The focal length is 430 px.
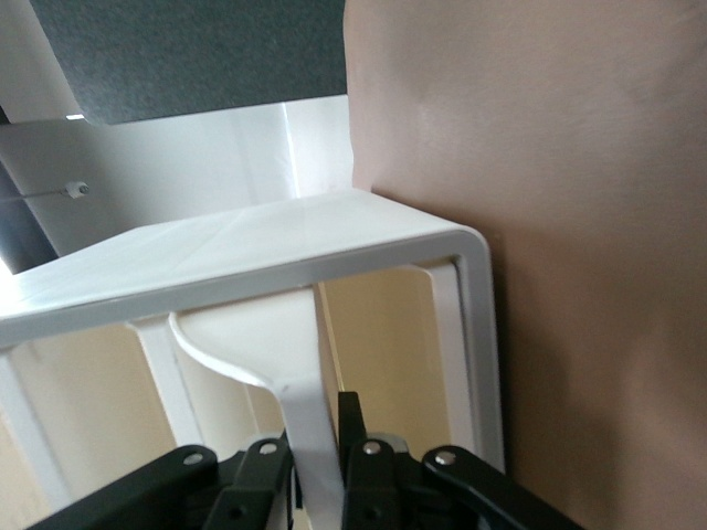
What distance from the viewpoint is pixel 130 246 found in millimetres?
314

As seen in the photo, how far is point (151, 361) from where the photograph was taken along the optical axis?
0.188 metres

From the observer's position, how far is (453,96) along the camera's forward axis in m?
0.225

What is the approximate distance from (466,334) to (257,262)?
0.106 meters

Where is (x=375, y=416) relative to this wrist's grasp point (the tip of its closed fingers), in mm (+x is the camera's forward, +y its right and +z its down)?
(117, 22, 34)

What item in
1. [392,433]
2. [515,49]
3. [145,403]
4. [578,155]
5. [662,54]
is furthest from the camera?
[392,433]

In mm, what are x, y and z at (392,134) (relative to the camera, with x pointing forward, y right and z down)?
(369, 31, -117)

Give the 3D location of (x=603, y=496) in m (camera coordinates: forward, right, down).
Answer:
(0.151, 0.088, 0.081)

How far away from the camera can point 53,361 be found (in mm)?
202

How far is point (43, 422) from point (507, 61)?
25.3 centimetres

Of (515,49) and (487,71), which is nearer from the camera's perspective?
(515,49)

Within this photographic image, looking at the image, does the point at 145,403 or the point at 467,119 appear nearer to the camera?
the point at 467,119

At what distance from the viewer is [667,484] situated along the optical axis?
4.72 inches

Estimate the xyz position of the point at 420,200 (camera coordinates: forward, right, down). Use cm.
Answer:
(31.7, 4.7, -5.1)

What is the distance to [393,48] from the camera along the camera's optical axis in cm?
32.1

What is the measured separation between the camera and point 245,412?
200 millimetres

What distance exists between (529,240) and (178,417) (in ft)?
0.567

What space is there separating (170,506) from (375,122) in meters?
0.391

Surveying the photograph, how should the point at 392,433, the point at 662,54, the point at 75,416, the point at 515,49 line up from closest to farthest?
1. the point at 662,54
2. the point at 515,49
3. the point at 75,416
4. the point at 392,433

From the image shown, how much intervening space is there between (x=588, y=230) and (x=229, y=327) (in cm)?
13.0

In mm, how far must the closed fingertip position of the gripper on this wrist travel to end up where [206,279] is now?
79

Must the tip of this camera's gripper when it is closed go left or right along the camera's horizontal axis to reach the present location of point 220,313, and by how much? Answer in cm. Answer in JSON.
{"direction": "left", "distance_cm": 4.6}

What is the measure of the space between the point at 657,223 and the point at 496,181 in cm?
9.1

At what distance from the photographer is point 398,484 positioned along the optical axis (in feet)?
0.312

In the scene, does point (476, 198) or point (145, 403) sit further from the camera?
point (145, 403)

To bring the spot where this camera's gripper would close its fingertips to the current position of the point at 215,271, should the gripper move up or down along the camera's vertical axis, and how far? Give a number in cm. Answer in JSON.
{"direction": "up", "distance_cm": 6.2}

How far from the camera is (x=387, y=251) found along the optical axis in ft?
0.614
